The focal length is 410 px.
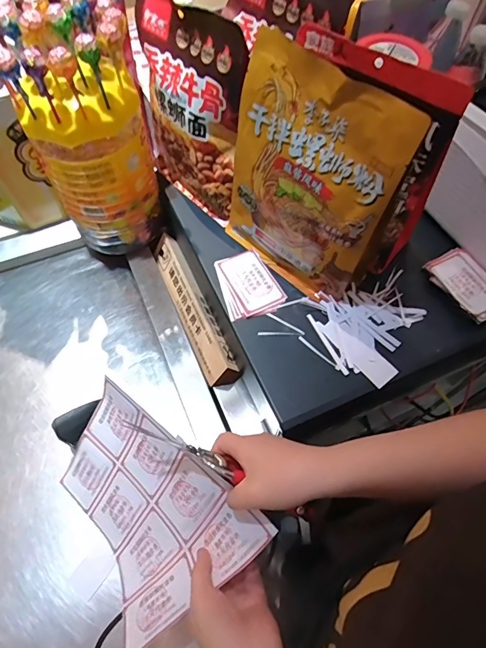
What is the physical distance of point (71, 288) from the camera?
668 millimetres

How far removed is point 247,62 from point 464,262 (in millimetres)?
373

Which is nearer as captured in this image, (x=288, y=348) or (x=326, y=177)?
(x=326, y=177)

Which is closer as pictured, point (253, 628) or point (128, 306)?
point (253, 628)

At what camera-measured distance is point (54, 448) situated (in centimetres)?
54.4

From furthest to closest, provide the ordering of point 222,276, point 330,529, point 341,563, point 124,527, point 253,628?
point 222,276, point 124,527, point 330,529, point 341,563, point 253,628

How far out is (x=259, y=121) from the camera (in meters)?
0.44

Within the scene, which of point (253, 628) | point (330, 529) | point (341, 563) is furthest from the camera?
point (330, 529)

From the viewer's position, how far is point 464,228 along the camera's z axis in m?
0.56

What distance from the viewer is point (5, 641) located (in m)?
0.45

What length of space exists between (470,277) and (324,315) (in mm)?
204

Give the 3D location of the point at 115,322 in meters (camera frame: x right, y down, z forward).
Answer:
(-0.197, -0.003, 0.638)

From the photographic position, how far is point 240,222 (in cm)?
56.7

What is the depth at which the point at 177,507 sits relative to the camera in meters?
0.44

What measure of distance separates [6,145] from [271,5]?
389mm

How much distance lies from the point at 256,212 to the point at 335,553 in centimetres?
39.5

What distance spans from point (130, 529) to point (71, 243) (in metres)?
0.45

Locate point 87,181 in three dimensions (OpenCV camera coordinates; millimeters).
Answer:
(-202, -184, 534)

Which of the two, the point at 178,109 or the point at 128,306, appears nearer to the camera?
the point at 178,109

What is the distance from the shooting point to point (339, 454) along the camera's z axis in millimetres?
352

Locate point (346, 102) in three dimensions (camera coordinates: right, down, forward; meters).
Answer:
(0.095, -0.204, 0.378)

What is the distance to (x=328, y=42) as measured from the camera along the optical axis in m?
0.41

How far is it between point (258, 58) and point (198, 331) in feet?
1.13
